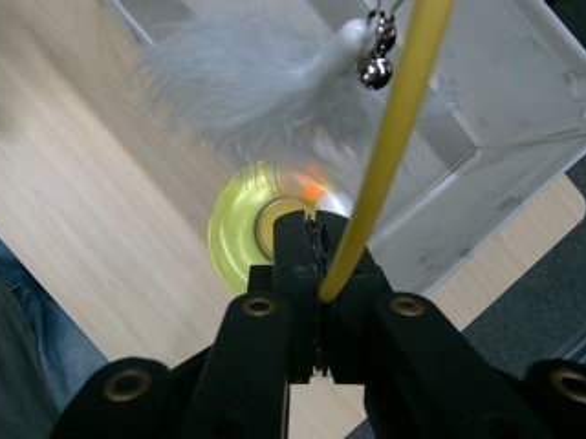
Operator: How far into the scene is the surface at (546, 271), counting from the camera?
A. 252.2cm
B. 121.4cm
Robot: B
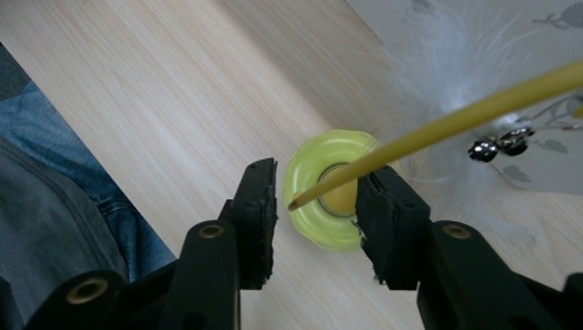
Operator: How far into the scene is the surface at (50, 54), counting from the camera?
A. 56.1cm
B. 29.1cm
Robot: B
